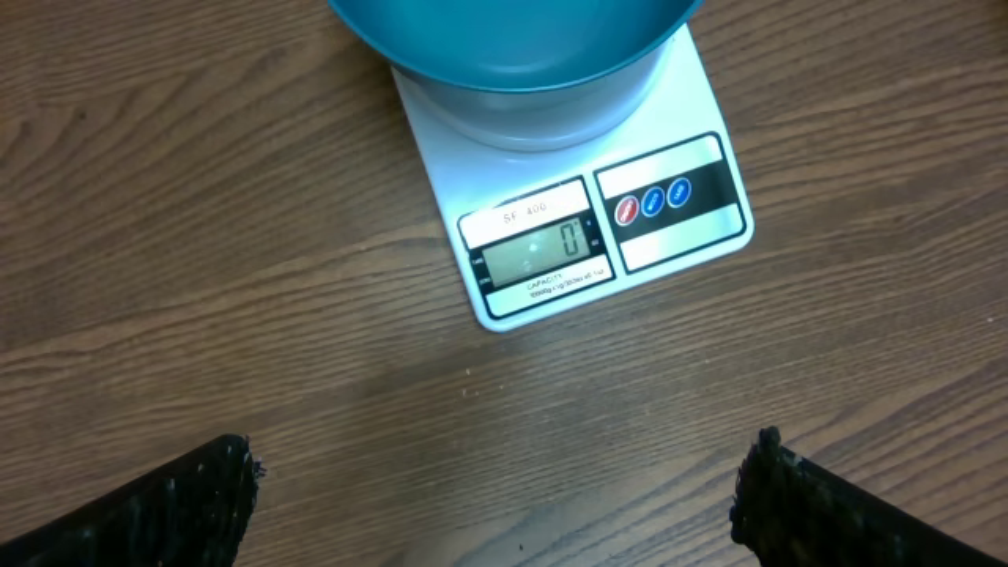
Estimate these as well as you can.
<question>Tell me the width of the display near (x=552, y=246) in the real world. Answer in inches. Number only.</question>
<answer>0.8</answer>
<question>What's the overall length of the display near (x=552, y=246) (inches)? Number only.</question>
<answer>2.0</answer>
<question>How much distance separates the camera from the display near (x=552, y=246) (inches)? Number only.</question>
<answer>10.2</answer>
